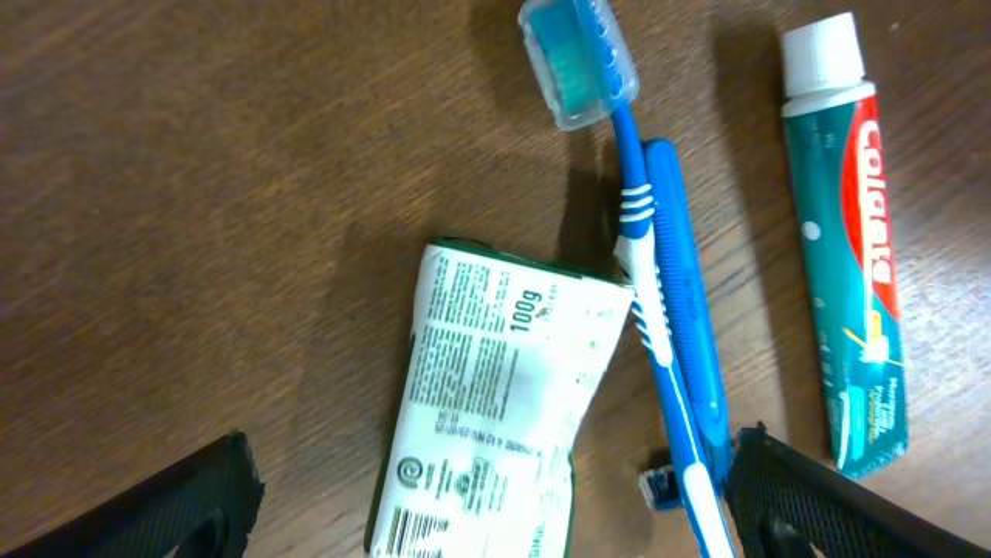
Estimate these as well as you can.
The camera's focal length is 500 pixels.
1. To increase the gap between the toothpaste tube @ column 830, row 109 and the green-and-white Dettol soap pack @ column 517, row 318 by moving only the toothpaste tube @ column 830, row 109, do I sweep it right or left in the image?
right
2. To place a caption next to the toothpaste tube @ column 830, row 109 outside the gap between the toothpaste tube @ column 830, row 109 and the gripper, should it sit to the right or left of the toothpaste tube @ column 830, row 109?
right
